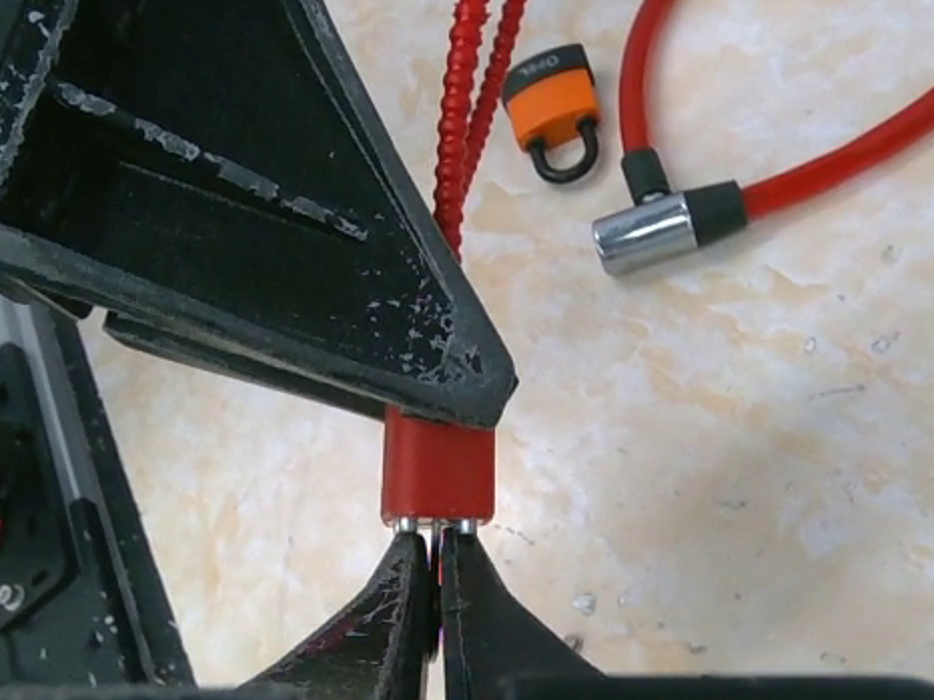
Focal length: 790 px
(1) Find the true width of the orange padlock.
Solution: ~4.1 cm
